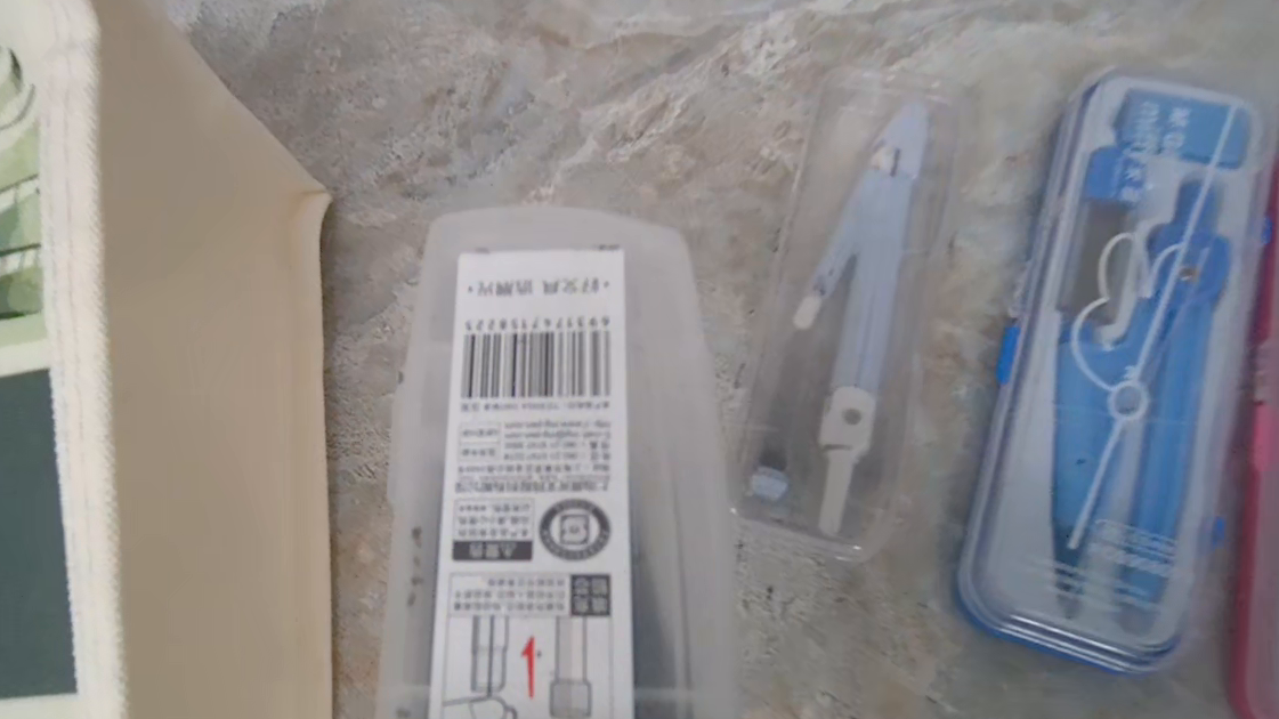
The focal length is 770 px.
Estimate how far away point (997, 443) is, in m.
0.20
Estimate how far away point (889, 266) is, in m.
0.23
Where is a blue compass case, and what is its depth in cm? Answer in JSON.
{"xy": [1118, 397], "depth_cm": 19.8}
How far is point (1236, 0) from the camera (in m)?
0.24
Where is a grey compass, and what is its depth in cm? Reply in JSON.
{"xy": [851, 324], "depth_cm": 23.0}
